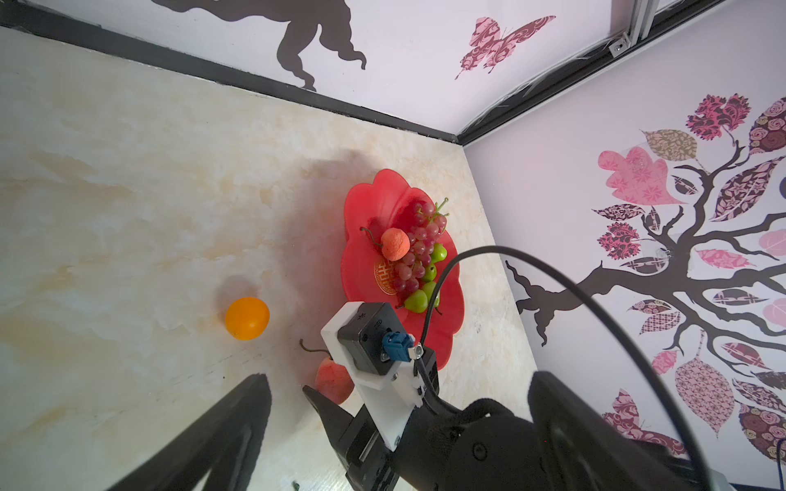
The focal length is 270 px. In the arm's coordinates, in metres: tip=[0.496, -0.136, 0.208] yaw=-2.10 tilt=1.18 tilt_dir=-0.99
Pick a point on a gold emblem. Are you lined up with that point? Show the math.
Gold emblem: at (384, 276)
Going straight down, the gripper lands at: (209, 396)
Error right in the image ≈ 0.181 m
Error up in the image ≈ 0.138 m
Image right, in the arm's axes = (cos(yaw), sin(yaw)) = (cos(-2.10), sin(-2.10)) = (-0.505, -0.863)
Image up, in the arm's axes = (-sin(yaw), cos(yaw)) = (0.863, -0.505)
Move = error right × image right + error up × image up = 0.181 × (-0.505, -0.863) + 0.138 × (0.863, -0.505) = (0.028, -0.226) m
Goal = tip + move = (0.496, -0.136) + (0.028, -0.226) = (0.524, -0.362) m
Distance to move = √(0.028² + (-0.226)²) = 0.228 m
Lined up (within 0.02 m)? 0.228 ≥ 0.02, so no
